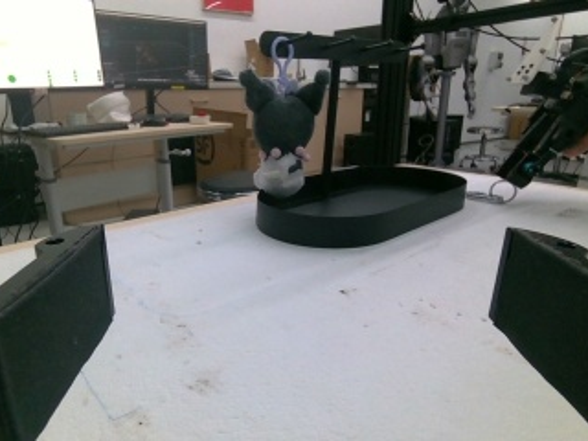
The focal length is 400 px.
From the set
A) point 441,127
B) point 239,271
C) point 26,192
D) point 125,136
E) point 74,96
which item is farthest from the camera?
point 441,127

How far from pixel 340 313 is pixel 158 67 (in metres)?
1.883

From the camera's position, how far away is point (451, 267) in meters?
0.337

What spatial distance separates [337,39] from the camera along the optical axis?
17.51 inches

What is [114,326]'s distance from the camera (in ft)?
0.781

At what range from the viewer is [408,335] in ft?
0.791

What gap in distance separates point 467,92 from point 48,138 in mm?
3453

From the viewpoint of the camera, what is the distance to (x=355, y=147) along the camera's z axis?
3.260 metres

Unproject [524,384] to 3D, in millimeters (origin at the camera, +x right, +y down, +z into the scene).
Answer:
(113, 81, 204)

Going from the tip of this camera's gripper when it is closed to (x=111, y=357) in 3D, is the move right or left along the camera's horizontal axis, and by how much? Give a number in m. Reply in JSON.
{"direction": "left", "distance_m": 0.100}

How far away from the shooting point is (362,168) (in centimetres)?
58.2

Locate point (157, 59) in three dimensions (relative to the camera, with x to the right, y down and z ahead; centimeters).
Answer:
(-64.5, -75.6, 182.2)

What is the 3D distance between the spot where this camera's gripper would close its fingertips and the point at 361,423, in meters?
0.105

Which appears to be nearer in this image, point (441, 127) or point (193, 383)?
point (193, 383)

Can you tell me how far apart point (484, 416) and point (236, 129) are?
2214mm

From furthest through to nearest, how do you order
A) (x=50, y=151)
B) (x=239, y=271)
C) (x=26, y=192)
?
(x=26, y=192), (x=50, y=151), (x=239, y=271)

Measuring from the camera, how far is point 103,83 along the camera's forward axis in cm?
164.9

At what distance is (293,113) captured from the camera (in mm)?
403

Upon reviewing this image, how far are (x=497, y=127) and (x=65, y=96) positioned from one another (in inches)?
158.06

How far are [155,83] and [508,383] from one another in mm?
1956

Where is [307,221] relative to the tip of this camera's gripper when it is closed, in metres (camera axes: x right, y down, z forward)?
(0.011, -0.007, 0.248)

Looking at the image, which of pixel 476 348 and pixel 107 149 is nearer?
pixel 476 348

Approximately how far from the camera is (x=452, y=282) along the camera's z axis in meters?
0.310

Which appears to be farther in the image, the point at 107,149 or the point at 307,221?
the point at 107,149

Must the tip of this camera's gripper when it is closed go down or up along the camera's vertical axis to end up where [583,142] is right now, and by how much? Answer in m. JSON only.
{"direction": "up", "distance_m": 0.095}

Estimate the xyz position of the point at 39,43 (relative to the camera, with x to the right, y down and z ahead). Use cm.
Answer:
(-95.8, -66.9, 141.7)

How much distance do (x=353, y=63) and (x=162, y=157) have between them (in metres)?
1.675
